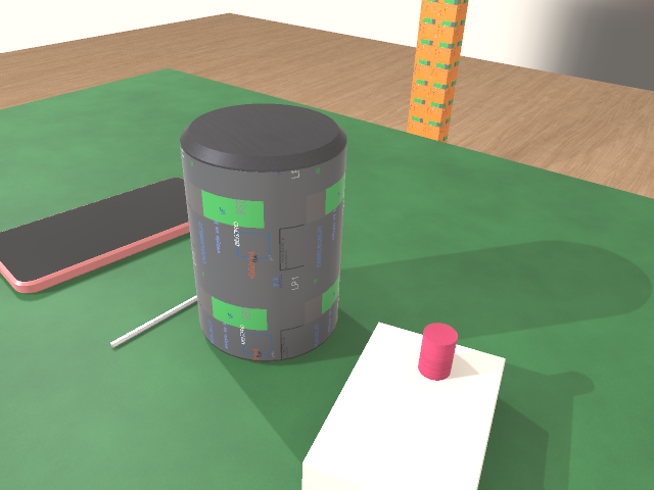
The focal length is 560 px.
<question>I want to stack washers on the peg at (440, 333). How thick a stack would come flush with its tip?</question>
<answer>0.020 meters</answer>
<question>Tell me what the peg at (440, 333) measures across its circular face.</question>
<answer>0.014 meters</answer>
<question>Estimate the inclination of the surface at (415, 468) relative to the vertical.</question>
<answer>90°</answer>
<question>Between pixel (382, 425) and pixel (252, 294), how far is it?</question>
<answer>0.080 meters</answer>
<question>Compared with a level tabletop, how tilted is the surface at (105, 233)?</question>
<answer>0°</answer>
